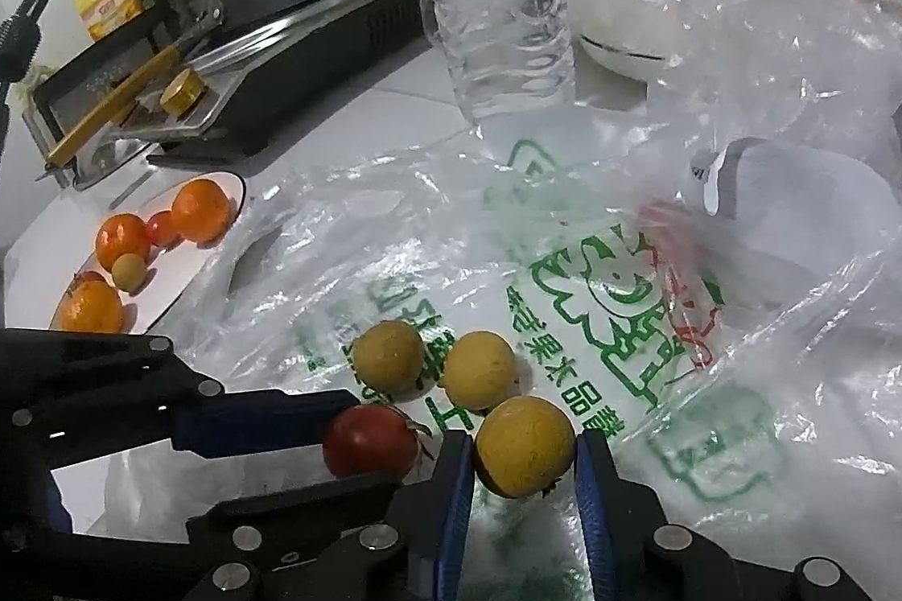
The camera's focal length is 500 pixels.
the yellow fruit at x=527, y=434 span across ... 2.4 centimeters
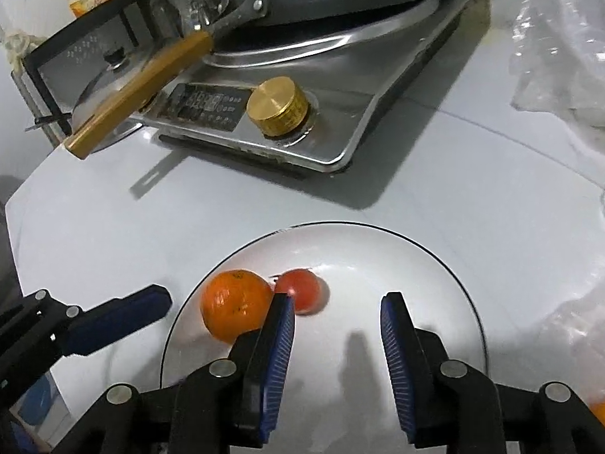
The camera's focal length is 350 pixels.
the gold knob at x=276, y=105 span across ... 3.7 centimeters
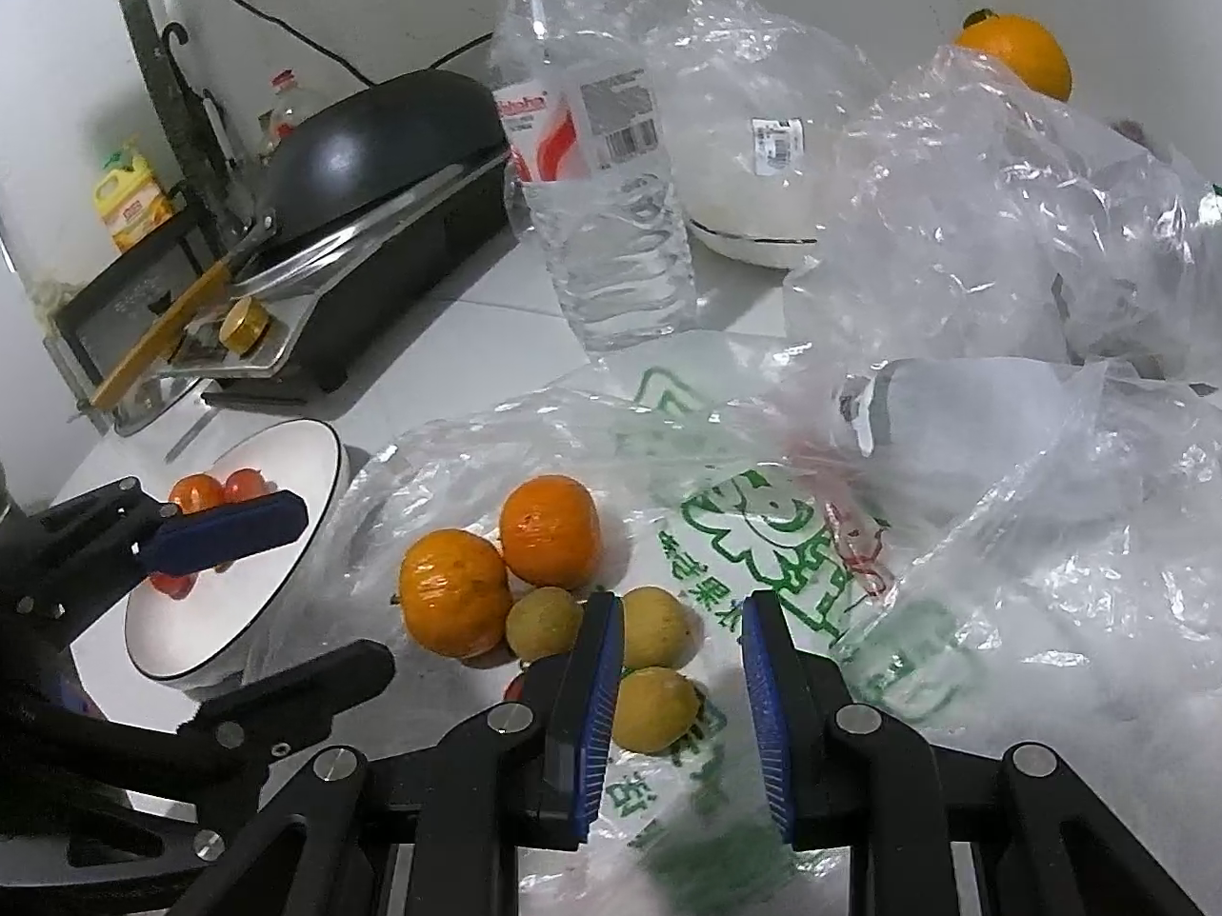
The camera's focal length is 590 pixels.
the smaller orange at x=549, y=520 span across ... 3.5 centimeters
